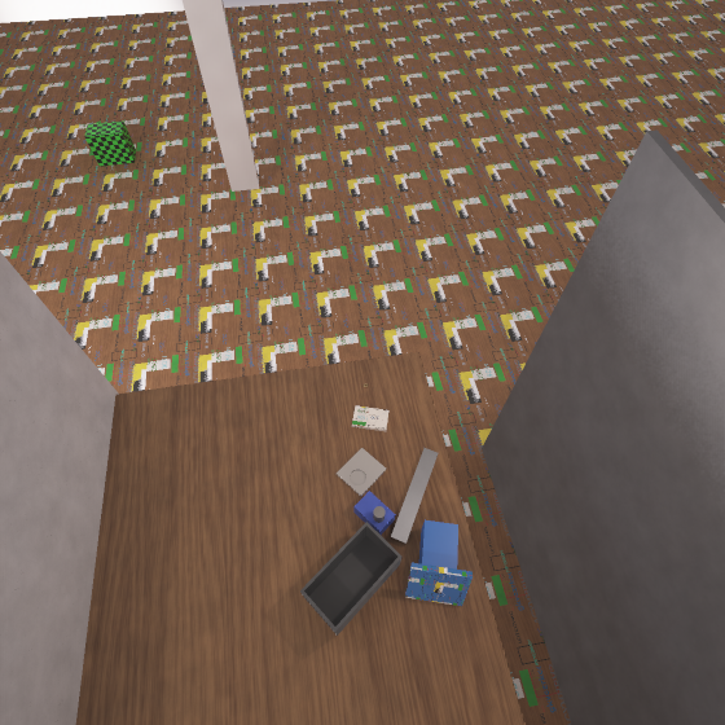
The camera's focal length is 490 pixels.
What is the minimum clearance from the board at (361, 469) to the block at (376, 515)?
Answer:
Approximately 0.5 in.
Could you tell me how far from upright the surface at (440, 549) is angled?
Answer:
Approximately 90°.
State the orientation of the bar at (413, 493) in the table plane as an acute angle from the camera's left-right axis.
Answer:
Approximately 67°.
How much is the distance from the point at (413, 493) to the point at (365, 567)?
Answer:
Approximately 7.1 in.
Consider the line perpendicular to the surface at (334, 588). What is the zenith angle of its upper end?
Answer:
Approximately 0°.
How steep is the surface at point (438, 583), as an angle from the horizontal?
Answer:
Approximately 71°.
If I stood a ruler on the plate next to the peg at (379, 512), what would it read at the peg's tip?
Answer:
Approximately 1.4 in.
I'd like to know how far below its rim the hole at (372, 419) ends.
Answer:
Approximately 0.2 in.
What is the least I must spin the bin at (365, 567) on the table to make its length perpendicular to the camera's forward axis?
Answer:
Approximately 46°.
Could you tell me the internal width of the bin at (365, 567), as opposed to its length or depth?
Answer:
Approximately 3.3 in.
